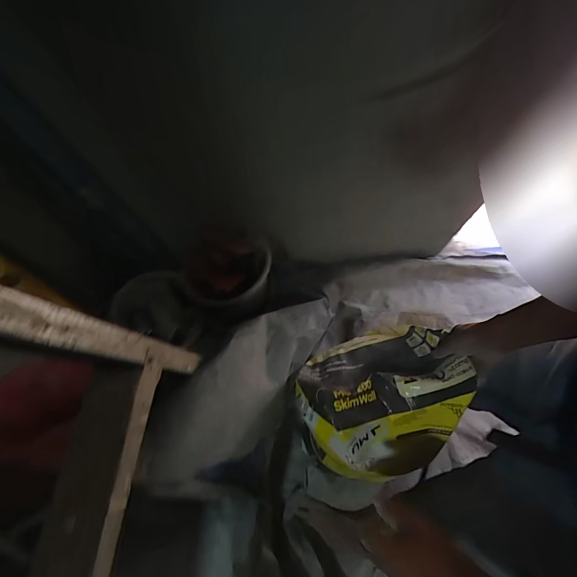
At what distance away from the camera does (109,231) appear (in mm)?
825

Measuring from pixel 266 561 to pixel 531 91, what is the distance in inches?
44.81

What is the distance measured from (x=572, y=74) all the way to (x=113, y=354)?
1.029 metres

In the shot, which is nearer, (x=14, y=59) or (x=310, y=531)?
(x=14, y=59)

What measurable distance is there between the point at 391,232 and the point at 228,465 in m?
0.804

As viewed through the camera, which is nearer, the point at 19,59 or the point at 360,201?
the point at 19,59

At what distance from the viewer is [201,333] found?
103.3 cm

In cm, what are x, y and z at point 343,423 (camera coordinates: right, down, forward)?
(9.3, 22.7, 56.5)

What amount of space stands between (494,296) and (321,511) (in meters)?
0.949

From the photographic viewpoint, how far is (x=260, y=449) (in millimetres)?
683

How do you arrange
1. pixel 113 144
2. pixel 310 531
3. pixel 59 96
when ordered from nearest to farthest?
pixel 59 96
pixel 113 144
pixel 310 531

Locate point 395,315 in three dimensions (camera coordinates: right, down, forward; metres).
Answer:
(0.357, 0.090, 1.114)

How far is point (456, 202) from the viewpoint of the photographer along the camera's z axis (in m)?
0.969

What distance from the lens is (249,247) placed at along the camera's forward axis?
3.007 ft

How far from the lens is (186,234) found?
906 mm

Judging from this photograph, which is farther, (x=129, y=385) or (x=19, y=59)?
(x=19, y=59)

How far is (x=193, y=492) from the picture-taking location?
503 mm

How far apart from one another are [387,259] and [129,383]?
3.122 ft

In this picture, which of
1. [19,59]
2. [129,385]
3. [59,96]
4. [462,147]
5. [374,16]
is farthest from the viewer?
[462,147]

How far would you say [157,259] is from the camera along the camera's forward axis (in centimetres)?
94.7

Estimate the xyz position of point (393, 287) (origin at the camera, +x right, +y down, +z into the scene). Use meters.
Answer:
(0.371, -0.005, 1.188)

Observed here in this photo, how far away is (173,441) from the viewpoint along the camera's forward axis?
1.571ft

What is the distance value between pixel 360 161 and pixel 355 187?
0.323ft
